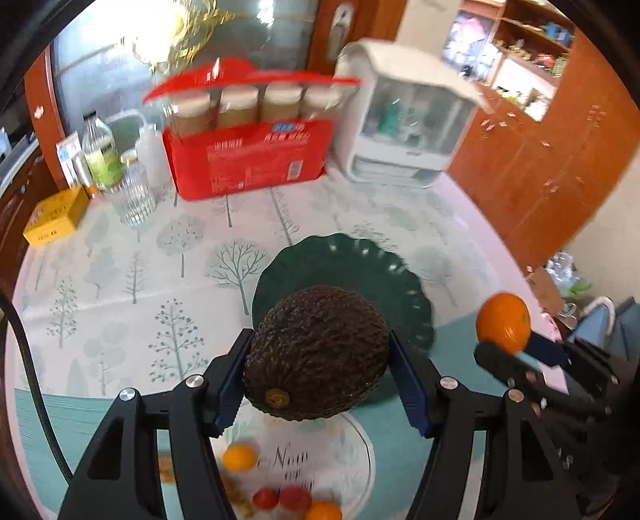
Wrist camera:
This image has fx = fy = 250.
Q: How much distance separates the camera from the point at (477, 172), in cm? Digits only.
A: 157.7
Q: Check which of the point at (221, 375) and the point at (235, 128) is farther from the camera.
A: point at (235, 128)
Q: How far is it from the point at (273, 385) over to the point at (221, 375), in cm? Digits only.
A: 1.9
